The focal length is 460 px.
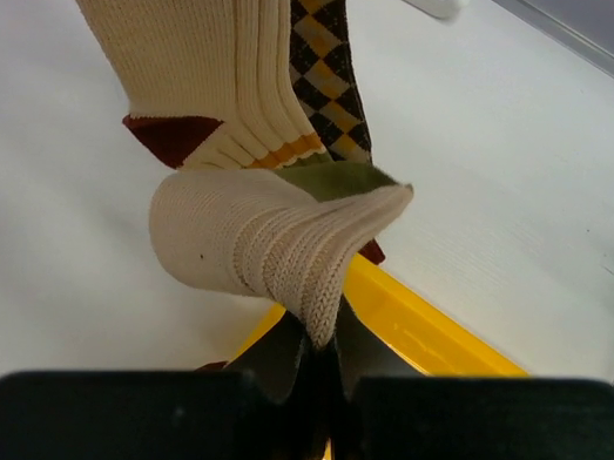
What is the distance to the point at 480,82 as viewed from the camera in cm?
42.8

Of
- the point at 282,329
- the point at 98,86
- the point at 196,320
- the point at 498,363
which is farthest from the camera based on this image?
the point at 98,86

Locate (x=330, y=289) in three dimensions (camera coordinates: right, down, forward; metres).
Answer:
(0.005, 0.013, 0.100)

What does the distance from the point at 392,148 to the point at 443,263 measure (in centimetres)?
10.6

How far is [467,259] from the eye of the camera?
1.152ft

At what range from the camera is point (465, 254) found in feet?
1.157

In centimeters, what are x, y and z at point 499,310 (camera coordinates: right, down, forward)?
(14.4, 6.0, 33.7)

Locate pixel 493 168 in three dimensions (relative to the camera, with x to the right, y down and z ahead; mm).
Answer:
(161, -53, 389)

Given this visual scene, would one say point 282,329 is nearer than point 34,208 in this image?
Yes

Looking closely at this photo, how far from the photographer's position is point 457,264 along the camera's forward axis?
34.8cm

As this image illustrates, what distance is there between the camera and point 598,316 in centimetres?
34.6

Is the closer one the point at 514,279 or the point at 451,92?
the point at 514,279

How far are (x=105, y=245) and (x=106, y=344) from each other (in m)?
0.068

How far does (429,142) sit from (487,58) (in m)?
0.127

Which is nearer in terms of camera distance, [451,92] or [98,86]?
[98,86]

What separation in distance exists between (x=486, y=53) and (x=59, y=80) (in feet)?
1.253

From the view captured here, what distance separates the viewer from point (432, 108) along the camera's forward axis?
40.7cm

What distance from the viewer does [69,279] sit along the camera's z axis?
30.9 centimetres

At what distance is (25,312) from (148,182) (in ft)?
0.385

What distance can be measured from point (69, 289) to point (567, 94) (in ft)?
1.516

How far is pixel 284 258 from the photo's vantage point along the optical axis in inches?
4.15

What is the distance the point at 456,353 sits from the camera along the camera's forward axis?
0.901 ft

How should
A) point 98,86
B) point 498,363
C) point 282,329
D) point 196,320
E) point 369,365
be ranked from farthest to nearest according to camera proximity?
point 98,86 > point 196,320 > point 498,363 > point 282,329 > point 369,365
